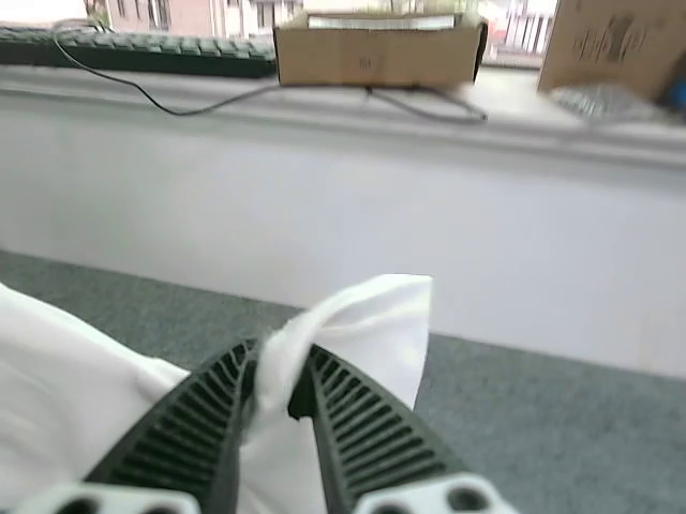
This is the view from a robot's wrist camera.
Straight-line distance, the white wall at pixel x=321, y=193 to the surface at x=381, y=427: 48.6 cm.
Straight-line distance, the surface at x=163, y=203 to the surface at x=357, y=269: 26.6 cm.
Straight-line distance, the surface at x=59, y=150 to the surface at x=238, y=300: 30.0 cm.
Straight-line distance, the surface at x=240, y=378 to the surface at x=608, y=473: 42.8 cm.
The range from the camera to the white wall at pixel x=321, y=193 is 56.9 cm.
Seen from the camera, the surface at x=238, y=300 lies at a depth of 64.3 cm.
Comparing the surface at x=357, y=269 with the surface at x=240, y=378, the object at greater depth is the surface at x=357, y=269.
